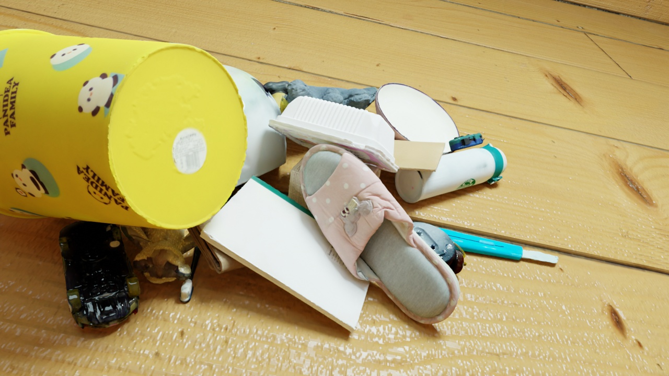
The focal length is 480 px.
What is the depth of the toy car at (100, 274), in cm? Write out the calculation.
Opposite edges: (99, 222), (99, 327)
True span across the line of sight ≈ 11.9 cm
Span in the image = 327 − 222 = 105 px
Distance from the camera = focal length × true span / span in the image = 480 × 11.9 / 105 = 54.4 cm
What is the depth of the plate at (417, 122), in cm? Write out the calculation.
Opposite edges: (375, 104), (458, 131)
True span across the line of sight ≈ 17.3 cm
Span in the image = √((458 − 375)² + (131 − 104)²) = 87 px
Distance from the camera = focal length × true span / span in the image = 480 × 17.3 / 87 = 95.4 cm
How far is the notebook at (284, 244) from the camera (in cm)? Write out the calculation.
Opposite edges: (224, 205), (366, 293)
True span across the line of sight ≈ 21.2 cm
Span in the image = √((366 − 224)² + (293 − 205)²) = 167 px
Distance from the camera = focal length × true span / span in the image = 480 × 21.2 / 167 = 60.9 cm
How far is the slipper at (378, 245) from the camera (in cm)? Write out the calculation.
Opposite edges: (306, 152), (441, 321)
True span across the line of sight ≈ 27.1 cm
Span in the image = √((441 − 306)² + (321 − 152)²) = 216 px
Distance from the camera = focal length × true span / span in the image = 480 × 27.1 / 216 = 60.2 cm
